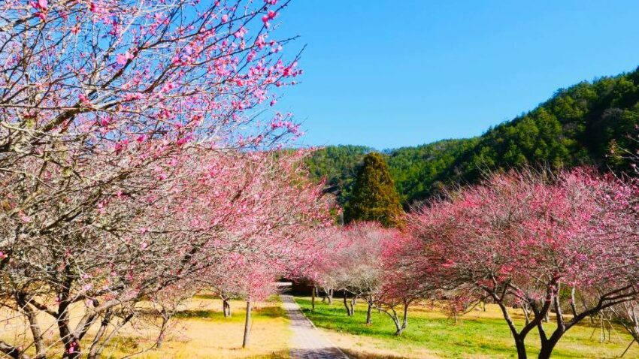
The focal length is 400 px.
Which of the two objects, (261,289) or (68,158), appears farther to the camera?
(261,289)

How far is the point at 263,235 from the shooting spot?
691 centimetres

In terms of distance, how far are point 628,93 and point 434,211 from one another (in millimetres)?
48115

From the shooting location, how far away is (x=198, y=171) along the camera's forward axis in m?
4.38

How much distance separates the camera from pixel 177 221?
5.64 metres

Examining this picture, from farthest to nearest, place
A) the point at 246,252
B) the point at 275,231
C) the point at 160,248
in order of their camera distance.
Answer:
1. the point at 275,231
2. the point at 246,252
3. the point at 160,248

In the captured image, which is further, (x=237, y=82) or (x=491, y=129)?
(x=491, y=129)

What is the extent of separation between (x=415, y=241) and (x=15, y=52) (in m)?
13.2

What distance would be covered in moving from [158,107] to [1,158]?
1320 millimetres

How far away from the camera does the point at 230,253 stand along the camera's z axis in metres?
6.62

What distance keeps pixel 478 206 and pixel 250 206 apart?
9851 mm

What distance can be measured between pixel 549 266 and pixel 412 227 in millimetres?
7694

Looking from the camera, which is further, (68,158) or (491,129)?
(491,129)

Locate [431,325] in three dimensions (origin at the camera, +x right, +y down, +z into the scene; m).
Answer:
(7.81, 10.23, 28.33)

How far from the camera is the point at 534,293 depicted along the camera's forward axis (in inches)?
580

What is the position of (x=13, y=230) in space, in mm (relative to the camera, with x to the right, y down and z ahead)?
(-3016, 508, 3996)

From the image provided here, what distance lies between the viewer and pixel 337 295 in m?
52.4

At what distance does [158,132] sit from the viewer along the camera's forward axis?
10.1ft

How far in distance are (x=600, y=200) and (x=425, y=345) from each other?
1248cm

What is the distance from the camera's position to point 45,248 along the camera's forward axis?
5.19 metres

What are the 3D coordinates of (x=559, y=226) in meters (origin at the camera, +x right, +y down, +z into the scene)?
(7.00, 1.37, 11.80)

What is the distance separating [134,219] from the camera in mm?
4871

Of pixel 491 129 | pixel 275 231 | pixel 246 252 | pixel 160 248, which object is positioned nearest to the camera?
pixel 160 248
